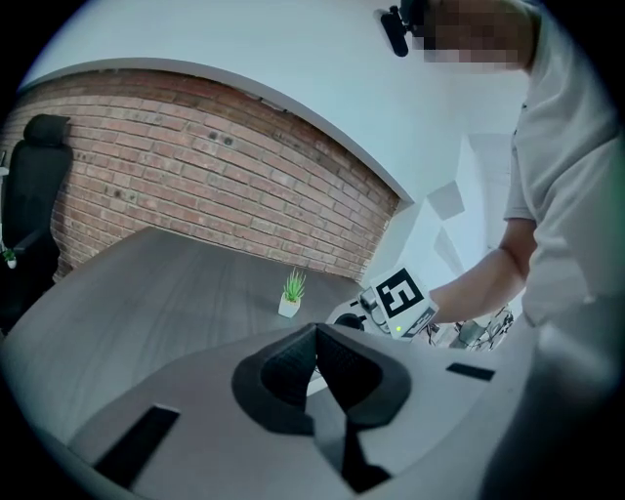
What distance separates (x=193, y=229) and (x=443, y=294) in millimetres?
857

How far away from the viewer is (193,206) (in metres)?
0.522

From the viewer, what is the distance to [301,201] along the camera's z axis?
70.6 cm

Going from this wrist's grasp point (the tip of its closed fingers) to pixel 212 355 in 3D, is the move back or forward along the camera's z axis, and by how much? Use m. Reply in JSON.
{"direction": "back", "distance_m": 0.057}

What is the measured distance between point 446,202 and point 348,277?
89.2 cm

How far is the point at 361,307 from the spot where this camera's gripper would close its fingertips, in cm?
13.5

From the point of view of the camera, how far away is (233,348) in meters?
0.064

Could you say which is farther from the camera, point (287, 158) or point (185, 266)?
point (287, 158)

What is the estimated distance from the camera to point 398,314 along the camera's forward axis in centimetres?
15.6

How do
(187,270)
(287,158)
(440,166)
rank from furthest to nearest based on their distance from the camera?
(440,166), (287,158), (187,270)

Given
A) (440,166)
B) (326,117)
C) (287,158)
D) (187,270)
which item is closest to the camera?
(187,270)

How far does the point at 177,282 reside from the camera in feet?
0.985

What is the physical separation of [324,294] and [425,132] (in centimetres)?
120.0

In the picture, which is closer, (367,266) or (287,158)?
(287,158)

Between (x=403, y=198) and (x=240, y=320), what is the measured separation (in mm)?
1094

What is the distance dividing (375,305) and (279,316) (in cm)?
27.4

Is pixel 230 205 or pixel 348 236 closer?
pixel 230 205

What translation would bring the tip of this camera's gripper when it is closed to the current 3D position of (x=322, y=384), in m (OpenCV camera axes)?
(0.011, 0.204, 0.115)

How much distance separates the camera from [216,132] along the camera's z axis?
45.0cm

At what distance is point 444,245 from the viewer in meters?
1.417

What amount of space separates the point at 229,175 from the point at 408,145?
96.8 centimetres

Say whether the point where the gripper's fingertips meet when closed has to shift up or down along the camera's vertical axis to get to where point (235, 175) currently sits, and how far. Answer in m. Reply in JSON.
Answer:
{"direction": "up", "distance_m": 0.377}

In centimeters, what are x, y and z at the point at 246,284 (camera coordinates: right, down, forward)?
(-21.5, 11.1, 44.7)

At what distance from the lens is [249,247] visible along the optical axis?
683 mm

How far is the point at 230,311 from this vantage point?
12.45 inches

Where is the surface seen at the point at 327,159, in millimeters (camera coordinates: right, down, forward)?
(74, -461, 675)

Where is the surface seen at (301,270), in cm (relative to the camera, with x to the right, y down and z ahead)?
(-6.3, 10.5, 78.1)
